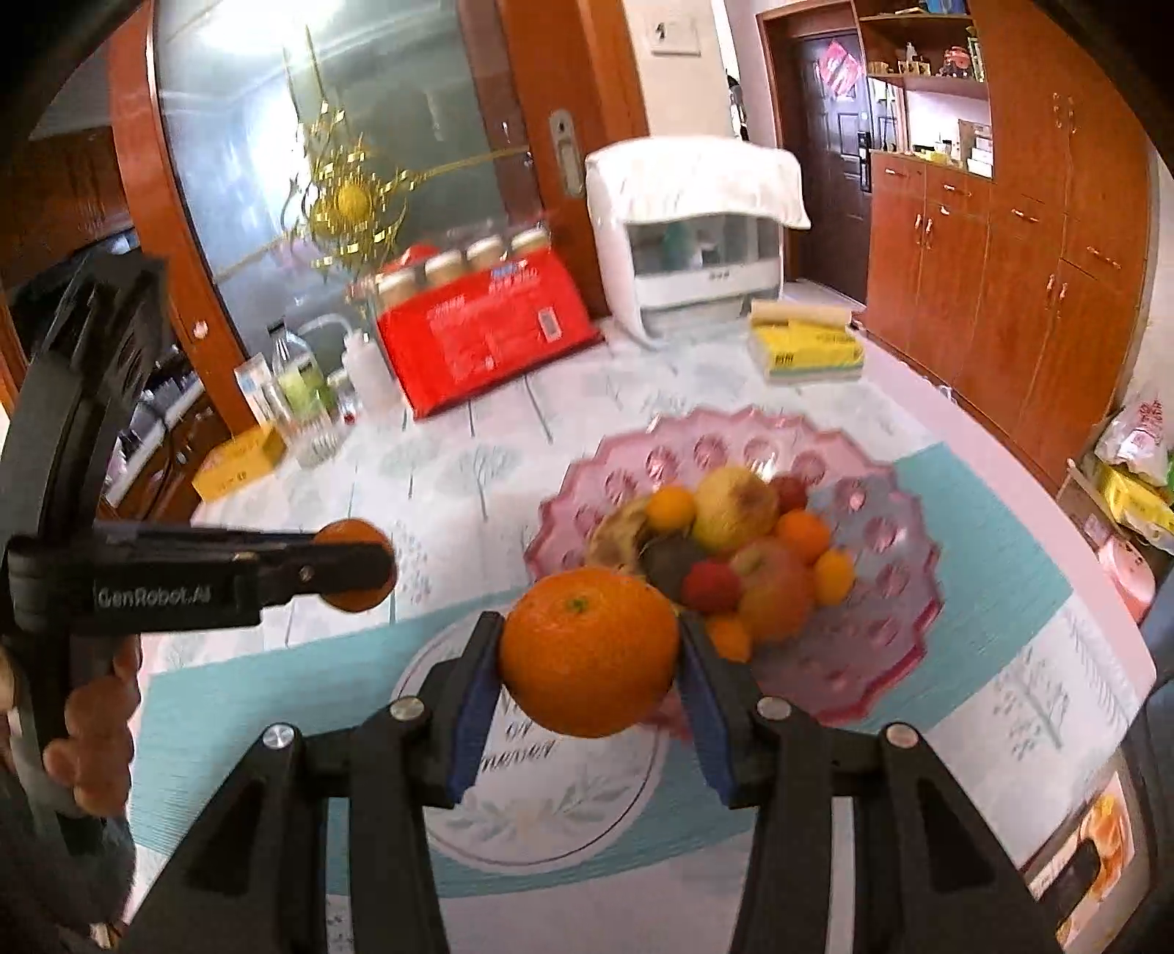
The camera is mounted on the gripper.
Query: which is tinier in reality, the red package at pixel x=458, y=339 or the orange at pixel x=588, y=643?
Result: orange
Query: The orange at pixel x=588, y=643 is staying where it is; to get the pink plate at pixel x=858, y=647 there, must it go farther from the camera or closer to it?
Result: closer
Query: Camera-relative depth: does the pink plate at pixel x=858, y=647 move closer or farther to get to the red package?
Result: farther
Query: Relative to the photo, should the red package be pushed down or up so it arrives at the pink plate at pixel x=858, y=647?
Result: down
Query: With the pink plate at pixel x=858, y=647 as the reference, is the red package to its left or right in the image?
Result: left
